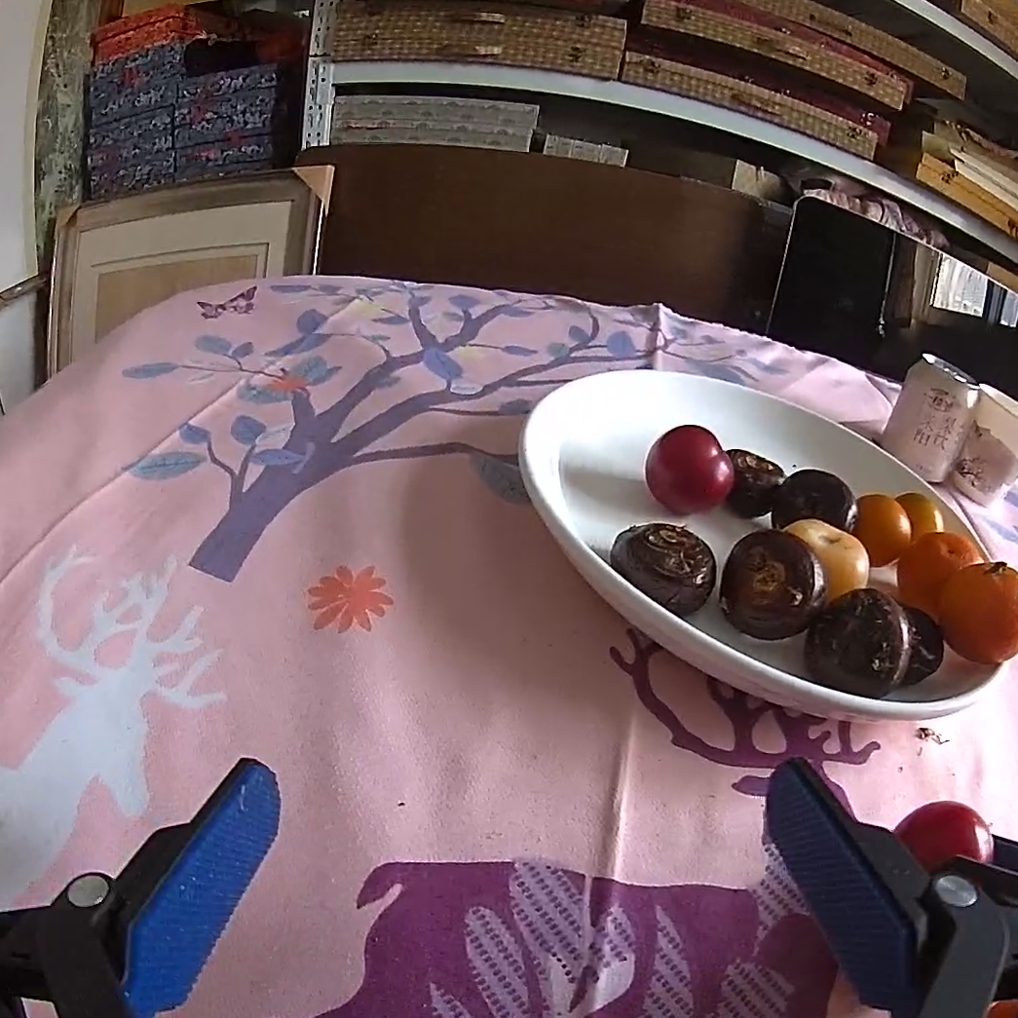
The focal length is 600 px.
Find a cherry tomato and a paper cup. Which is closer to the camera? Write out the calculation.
Cherry tomato: at (688, 470), depth ≈ 25.3 cm
Paper cup: at (1007, 434), depth ≈ 33.1 cm
Comparison: 25.3 < 33.1
Answer: cherry tomato
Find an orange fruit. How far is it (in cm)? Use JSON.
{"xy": [986, 615], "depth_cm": 18.1}
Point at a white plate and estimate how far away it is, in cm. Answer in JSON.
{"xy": [590, 434], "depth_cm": 29.7}
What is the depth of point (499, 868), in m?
0.15
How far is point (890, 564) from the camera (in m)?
0.27
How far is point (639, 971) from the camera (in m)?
0.13
